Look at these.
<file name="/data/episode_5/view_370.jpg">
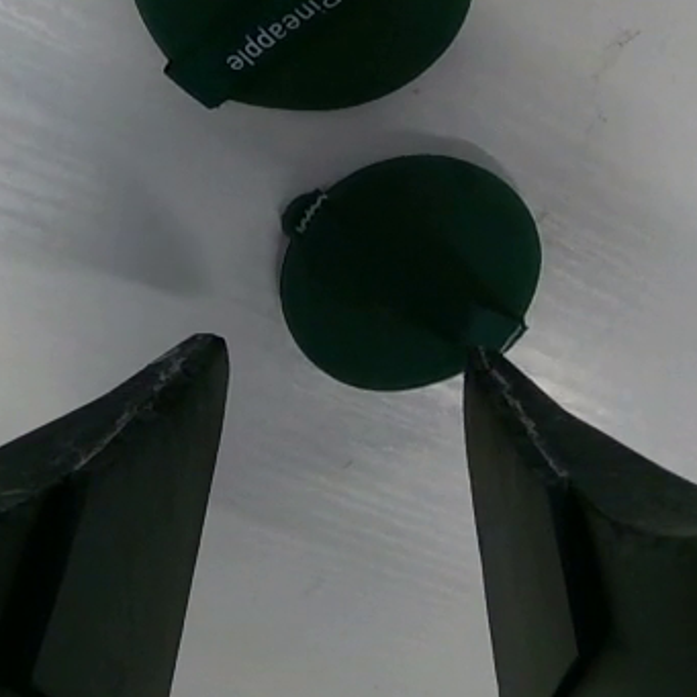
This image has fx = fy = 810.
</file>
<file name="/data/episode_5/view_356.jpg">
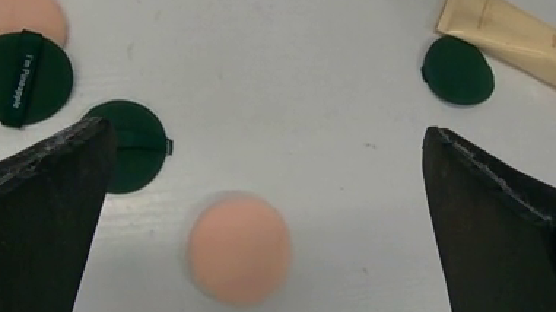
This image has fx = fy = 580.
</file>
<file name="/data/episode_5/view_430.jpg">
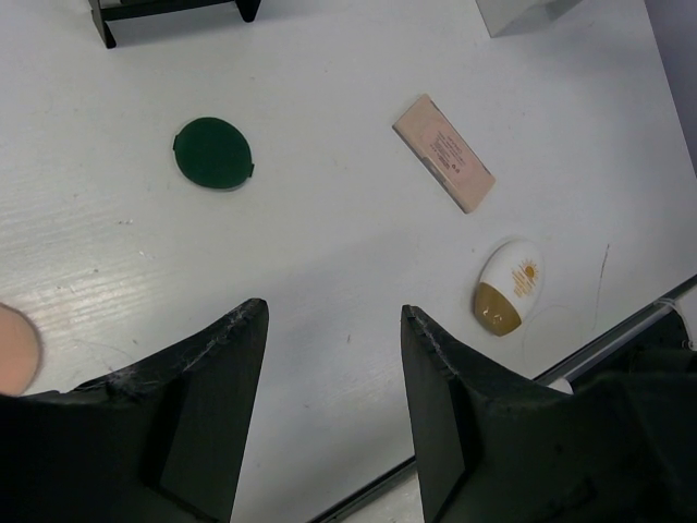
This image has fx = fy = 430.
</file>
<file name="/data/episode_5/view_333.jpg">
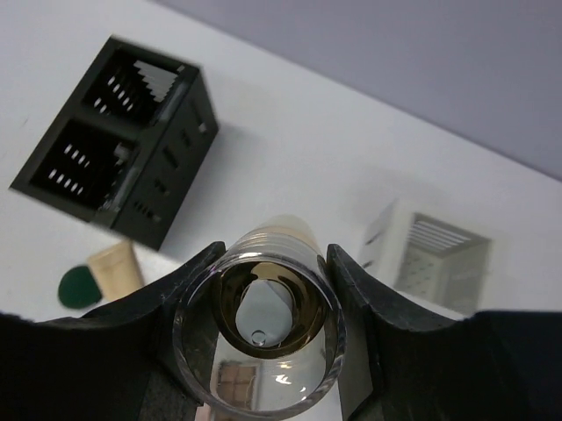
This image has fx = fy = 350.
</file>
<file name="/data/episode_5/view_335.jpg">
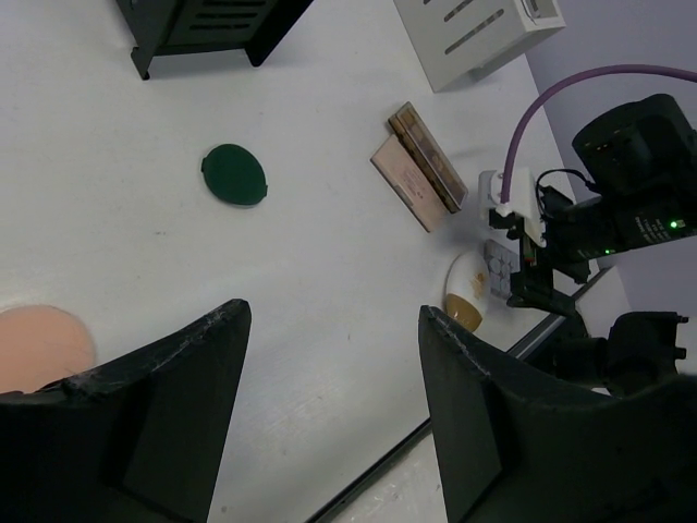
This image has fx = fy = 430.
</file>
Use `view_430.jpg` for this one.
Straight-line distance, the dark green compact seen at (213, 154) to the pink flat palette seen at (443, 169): 19.3 centimeters.
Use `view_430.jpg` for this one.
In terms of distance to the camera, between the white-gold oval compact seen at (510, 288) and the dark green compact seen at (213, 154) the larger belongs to the white-gold oval compact.
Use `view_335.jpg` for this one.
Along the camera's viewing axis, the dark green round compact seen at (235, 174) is 33.9 centimeters out.
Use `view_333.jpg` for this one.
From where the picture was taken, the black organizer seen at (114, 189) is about 31.4 centimeters away.
